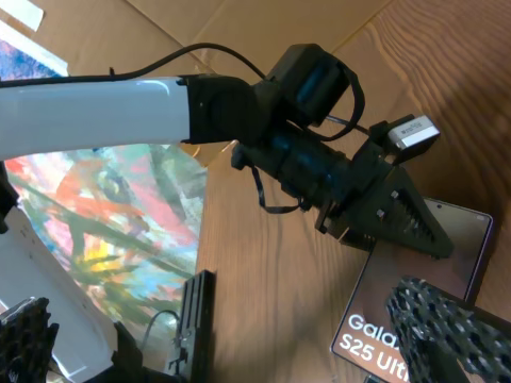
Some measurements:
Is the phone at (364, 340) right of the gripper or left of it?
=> Right, judging by the image.
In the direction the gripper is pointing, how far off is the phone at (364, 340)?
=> Looks like 133 mm.
